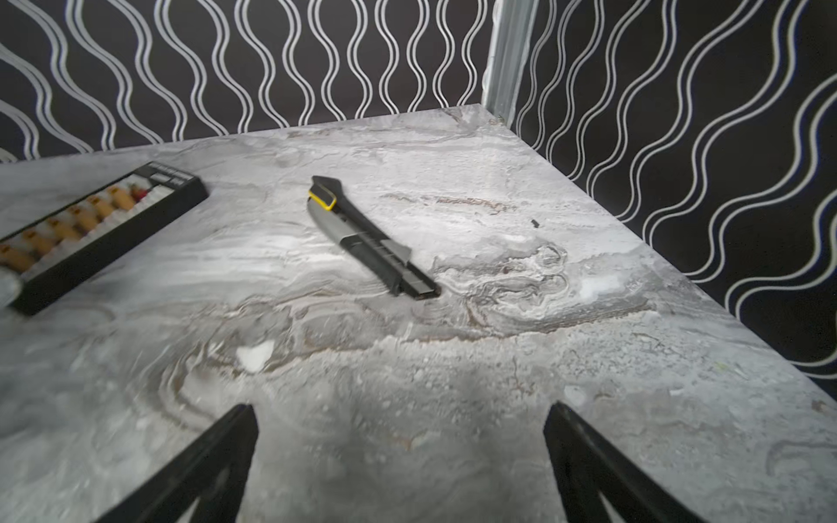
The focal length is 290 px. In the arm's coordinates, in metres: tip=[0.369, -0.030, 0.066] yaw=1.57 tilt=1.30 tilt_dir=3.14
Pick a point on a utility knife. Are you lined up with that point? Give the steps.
Utility knife: at (370, 236)
Going straight down, the gripper lands at: (407, 473)
Gap right in the picture ~ -0.027 m
Gap up in the picture ~ 0.133 m
Picture right, in the arm's axes = (cos(yaw), sin(yaw)) = (cos(1.57), sin(1.57)) = (0.001, 1.000)
Picture up, in the arm's axes = (-sin(yaw), cos(yaw)) = (-1.000, 0.001)
Move = gap right * picture right + gap up * picture up = -0.027 * (0.001, 1.000) + 0.133 * (-1.000, 0.001) = (-0.133, -0.027) m
Goal = tip + move = (0.369, -0.030) + (-0.133, -0.027) = (0.236, -0.057) m
Distance to move = sqrt((-0.133)**2 + (-0.027)**2) = 0.136 m
Lined up (within 0.02 m)? 0.136 >= 0.02, so no
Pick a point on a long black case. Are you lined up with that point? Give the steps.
Long black case: at (91, 226)
Going straight down, the gripper lands at: (407, 473)
Gap right in the picture ~ -0.239 m
Gap up in the picture ~ 0.140 m
Picture right, in the arm's axes = (cos(yaw), sin(yaw)) = (cos(1.57), sin(1.57)) = (0.001, 1.000)
Picture up, in the arm's axes = (-sin(yaw), cos(yaw)) = (-1.000, 0.001)
Move = gap right * picture right + gap up * picture up = -0.239 * (0.001, 1.000) + 0.140 * (-1.000, 0.001) = (-0.140, -0.239) m
Goal = tip + move = (0.369, -0.030) + (-0.140, -0.239) = (0.229, -0.269) m
Distance to move = sqrt((-0.140)**2 + (-0.239)**2) = 0.277 m
Lined up (within 0.02 m)? 0.277 >= 0.02, so no
